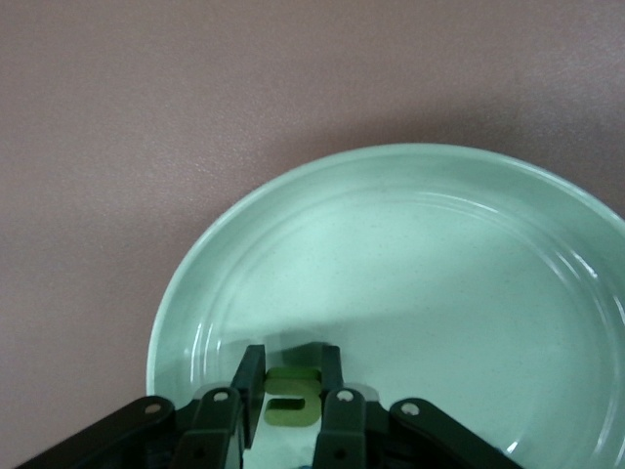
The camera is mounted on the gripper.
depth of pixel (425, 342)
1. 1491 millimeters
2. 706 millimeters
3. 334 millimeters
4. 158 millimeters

4

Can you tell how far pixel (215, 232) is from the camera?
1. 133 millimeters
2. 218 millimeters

1

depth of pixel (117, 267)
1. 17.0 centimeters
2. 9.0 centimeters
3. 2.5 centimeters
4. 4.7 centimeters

1

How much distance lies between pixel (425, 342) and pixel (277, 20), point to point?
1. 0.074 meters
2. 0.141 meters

2

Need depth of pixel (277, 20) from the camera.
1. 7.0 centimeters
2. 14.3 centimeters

2

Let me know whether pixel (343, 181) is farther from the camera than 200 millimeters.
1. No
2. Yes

1

